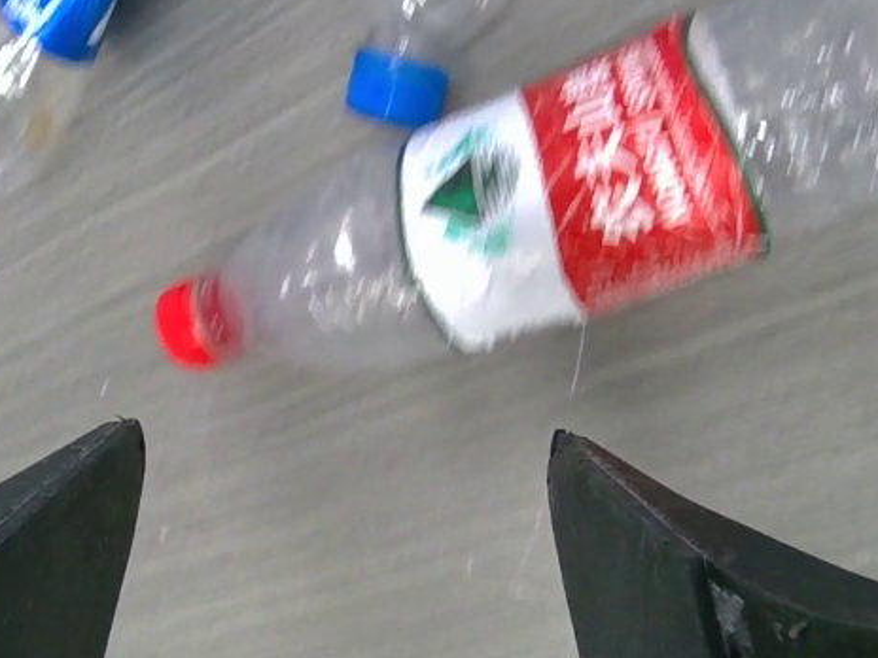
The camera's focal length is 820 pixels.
Question: If the red cap at (182, 335) were knocked directly away from the blue cap at (394, 86), would it slide toward the right or left edge of the picture?
Answer: left

Question: If the photo were flipped upside down, which of the red cap at (182, 335) or the blue cap at (394, 86) would end up nearer the bottom edge?
Answer: the blue cap

Question: If a vertical line swept across the image from left to right, which would it hit last: the blue cap at (394, 86) or the red cap at (182, 335)?
Answer: the blue cap

Question: Using the usual image convention with the origin at the top-left corner, which has a greater row index: the blue cap at (394, 86) or the red cap at (182, 335)?
Answer: the red cap

